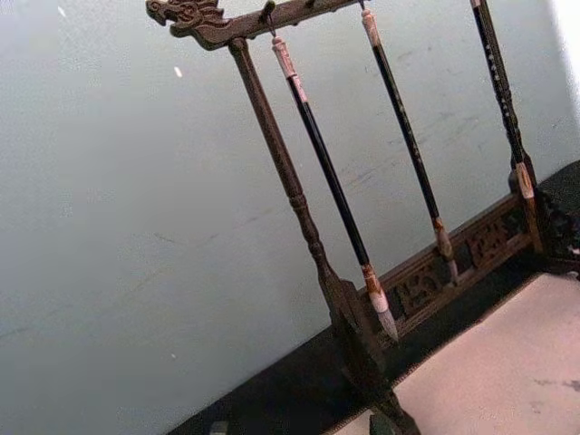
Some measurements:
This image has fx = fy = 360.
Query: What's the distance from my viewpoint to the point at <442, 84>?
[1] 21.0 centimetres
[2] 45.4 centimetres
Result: [2]
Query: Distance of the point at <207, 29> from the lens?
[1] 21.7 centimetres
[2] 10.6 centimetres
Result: [1]
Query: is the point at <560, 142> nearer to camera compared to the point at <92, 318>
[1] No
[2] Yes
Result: [1]
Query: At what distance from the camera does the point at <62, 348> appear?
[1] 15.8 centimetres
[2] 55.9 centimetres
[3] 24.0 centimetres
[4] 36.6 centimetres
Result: [4]
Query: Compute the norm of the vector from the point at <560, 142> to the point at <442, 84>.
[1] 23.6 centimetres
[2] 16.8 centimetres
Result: [1]
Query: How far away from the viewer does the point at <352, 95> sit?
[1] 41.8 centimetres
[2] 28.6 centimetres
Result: [1]
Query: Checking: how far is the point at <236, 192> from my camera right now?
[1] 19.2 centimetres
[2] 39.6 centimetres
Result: [2]
